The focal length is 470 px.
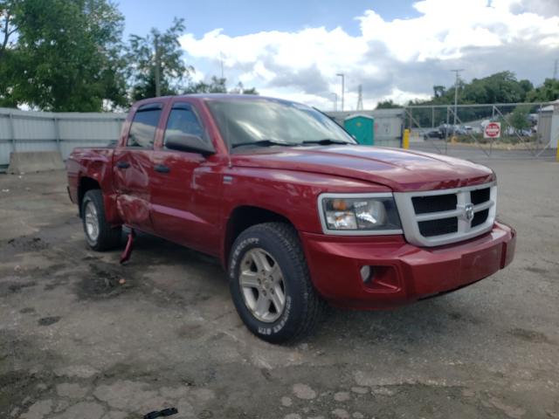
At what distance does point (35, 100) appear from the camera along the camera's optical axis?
25.5 metres

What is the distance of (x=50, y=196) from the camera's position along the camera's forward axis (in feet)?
36.3

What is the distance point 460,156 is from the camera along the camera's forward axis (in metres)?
21.7

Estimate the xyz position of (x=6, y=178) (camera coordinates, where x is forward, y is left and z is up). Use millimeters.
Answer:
(14891, 8583, 975)

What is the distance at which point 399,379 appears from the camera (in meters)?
2.90

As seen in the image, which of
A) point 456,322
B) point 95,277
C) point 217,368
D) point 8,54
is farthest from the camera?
point 8,54

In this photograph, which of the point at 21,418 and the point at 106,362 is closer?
the point at 21,418

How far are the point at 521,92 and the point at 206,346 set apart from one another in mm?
83568

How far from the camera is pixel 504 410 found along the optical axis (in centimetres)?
258

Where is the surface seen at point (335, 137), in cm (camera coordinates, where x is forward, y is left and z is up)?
(448, -53, 68)

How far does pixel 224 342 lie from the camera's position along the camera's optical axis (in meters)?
3.40

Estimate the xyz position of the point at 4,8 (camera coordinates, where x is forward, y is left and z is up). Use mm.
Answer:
(22266, 12915, 9466)

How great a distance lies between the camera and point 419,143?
23.9 metres

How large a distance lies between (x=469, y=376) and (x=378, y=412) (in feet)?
2.44

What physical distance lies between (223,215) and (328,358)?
4.31 ft

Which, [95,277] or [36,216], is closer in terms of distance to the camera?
[95,277]

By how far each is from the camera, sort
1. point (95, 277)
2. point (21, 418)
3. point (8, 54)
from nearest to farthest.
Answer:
point (21, 418), point (95, 277), point (8, 54)

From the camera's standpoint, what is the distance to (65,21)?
23250 mm

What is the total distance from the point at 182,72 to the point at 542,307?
125 feet

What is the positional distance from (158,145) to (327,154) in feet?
6.13

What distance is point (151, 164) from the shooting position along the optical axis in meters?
4.50

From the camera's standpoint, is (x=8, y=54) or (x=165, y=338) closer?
(x=165, y=338)

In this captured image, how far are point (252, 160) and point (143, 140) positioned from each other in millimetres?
1858
